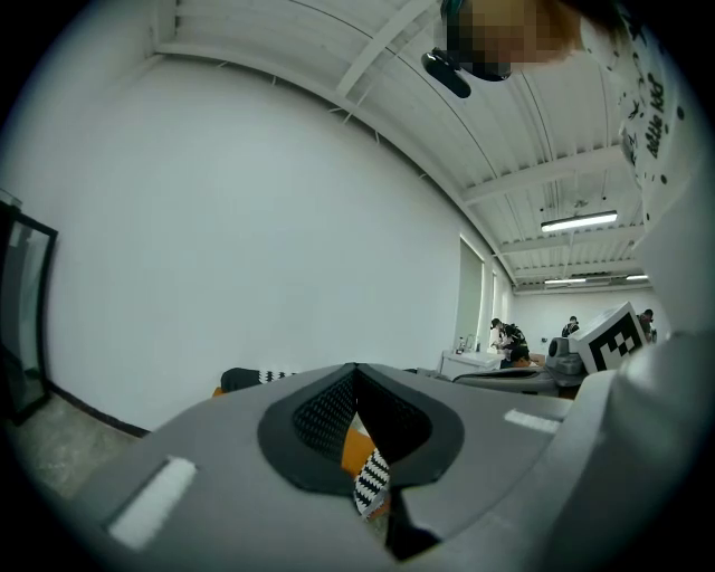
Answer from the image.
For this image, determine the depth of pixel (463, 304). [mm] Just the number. 2376
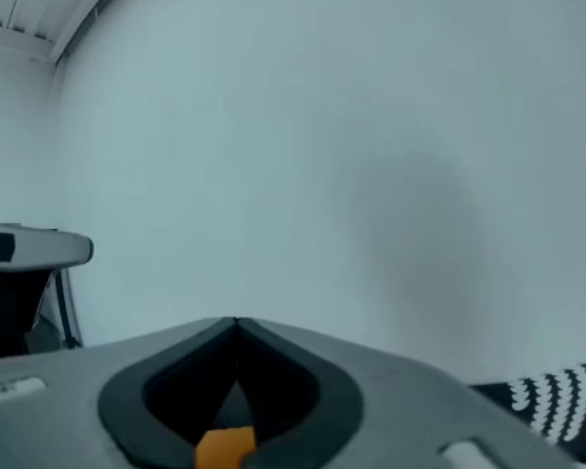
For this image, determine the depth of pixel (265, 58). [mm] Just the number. 435
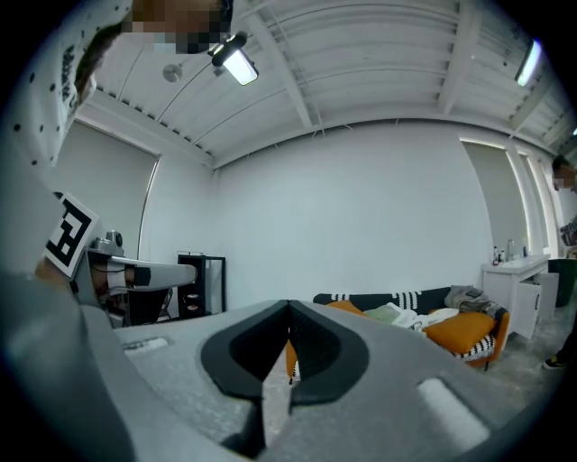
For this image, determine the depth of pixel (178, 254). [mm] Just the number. 1450
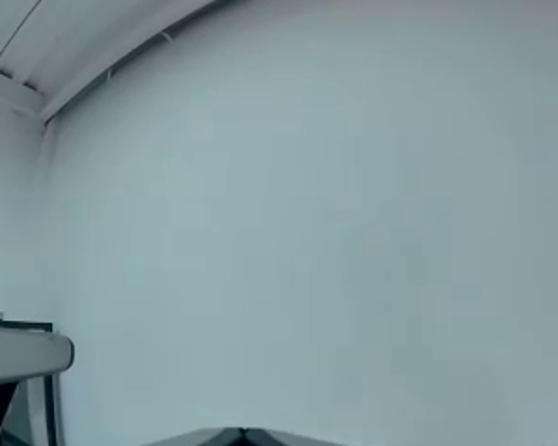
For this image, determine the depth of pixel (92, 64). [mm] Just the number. 1563
